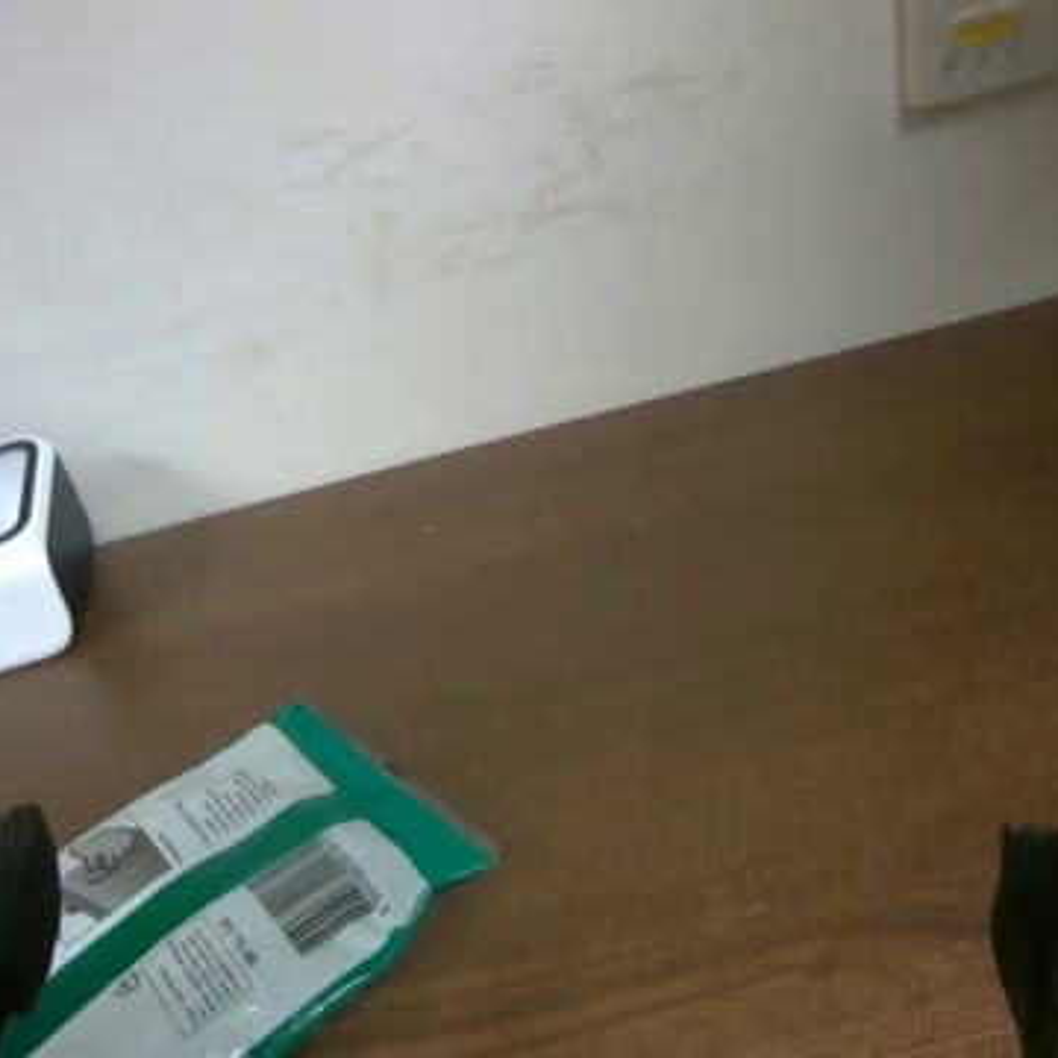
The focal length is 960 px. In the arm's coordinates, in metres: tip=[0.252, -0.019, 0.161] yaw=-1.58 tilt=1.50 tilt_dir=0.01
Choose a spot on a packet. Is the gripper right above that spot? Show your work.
Packet: pixel (248, 891)
Going straight down, the gripper lands: below the image
Error right in the image ≈ -0.123 m
Error up in the image ≈ 0.148 m
Image right, in the arm's axes = (cos(yaw), sin(yaw)) = (cos(-1.58), sin(-1.58)) = (-0.009, -1.000)
Image up, in the arm's axes = (-sin(yaw), cos(yaw)) = (1.000, -0.009)
Move = error right × image right + error up × image up = -0.123 × (-0.009, -1.000) + 0.148 × (1.000, -0.009) = (0.149, 0.122) m
Target = tip + move = (0.252, -0.019) + (0.149, 0.122) = (0.401, 0.103) m
Length of the move = √(0.149² + 0.122²) = 0.193 m
Lined up (within 0.02 m)? 0.193 ≥ 0.02, so no
